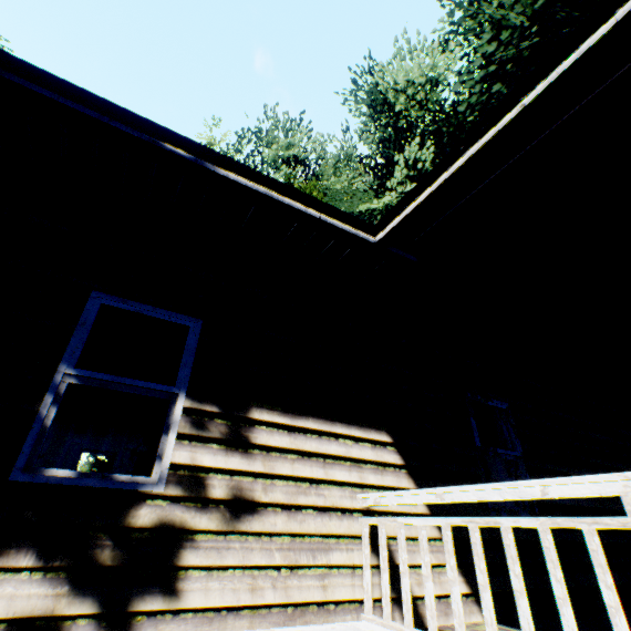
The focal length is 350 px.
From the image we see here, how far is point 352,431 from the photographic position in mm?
4099

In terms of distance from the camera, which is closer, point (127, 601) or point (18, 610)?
point (18, 610)

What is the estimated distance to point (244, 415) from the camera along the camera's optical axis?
3532mm

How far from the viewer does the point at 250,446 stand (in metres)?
3.44

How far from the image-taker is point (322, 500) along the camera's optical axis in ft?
11.7

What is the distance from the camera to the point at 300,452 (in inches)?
145

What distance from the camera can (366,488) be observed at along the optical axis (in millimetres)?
3885

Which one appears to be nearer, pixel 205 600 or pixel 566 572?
pixel 205 600

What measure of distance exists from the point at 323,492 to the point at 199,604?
1355 mm

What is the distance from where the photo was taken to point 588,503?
577cm

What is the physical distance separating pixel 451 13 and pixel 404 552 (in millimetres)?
15059

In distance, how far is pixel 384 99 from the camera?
506 inches

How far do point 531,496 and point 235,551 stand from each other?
2307mm

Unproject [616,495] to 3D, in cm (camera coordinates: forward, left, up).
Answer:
(198, -162, -97)

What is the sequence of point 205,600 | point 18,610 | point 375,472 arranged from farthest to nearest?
point 375,472
point 205,600
point 18,610

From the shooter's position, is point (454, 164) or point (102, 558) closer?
point (102, 558)

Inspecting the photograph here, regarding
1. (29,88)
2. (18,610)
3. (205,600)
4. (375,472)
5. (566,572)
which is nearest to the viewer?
(18,610)

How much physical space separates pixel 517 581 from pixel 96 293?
392 cm

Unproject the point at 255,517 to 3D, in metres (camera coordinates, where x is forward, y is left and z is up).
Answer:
(3.20, 0.54, -1.78)

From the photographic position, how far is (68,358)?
2959 millimetres

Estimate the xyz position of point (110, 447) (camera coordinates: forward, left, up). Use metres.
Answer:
(11.21, 6.44, -4.12)

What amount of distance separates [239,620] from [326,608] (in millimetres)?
786

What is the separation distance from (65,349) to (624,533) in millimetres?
8315
